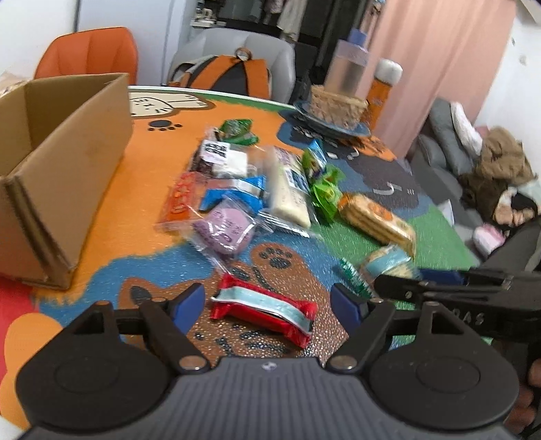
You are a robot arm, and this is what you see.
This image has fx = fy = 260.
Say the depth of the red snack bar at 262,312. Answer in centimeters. approximately 15.5cm
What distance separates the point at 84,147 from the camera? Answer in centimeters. approximately 14.3cm
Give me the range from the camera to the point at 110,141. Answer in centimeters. approximately 19.4cm
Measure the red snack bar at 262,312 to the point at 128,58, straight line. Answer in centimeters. approximately 110.6cm
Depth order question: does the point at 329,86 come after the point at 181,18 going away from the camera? no
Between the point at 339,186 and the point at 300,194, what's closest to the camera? the point at 300,194
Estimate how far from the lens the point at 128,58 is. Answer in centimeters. approximately 77.5cm
